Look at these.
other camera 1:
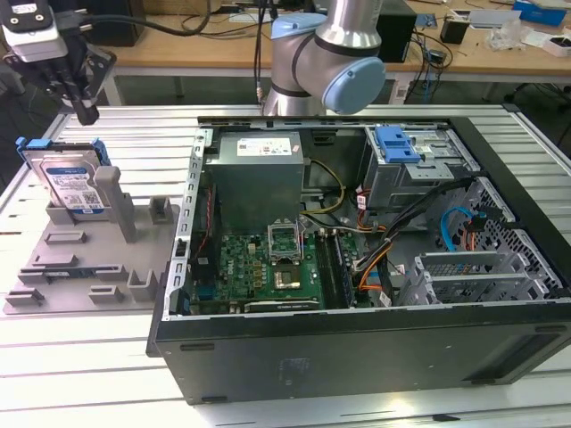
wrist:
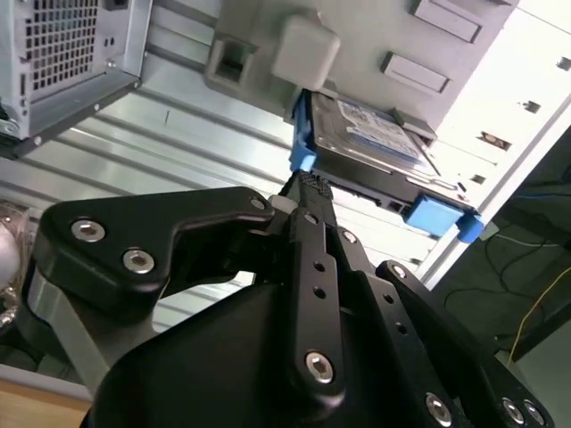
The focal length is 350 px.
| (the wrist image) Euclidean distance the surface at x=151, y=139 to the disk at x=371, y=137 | 226 mm |
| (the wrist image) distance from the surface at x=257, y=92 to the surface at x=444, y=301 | 1507 mm |
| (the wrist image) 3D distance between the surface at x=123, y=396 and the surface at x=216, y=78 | 261 mm |
